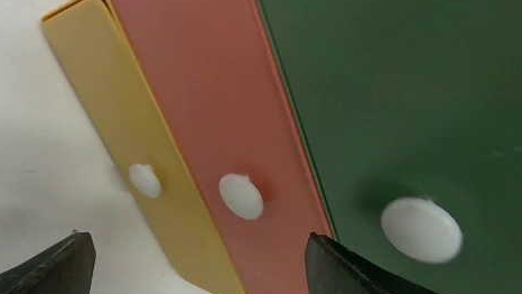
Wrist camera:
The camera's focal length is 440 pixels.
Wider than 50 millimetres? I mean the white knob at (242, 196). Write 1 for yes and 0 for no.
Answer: 0
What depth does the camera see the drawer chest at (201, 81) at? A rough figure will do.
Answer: About 16 centimetres from the camera.
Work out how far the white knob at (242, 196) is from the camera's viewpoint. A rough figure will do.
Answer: Looks like 18 centimetres.
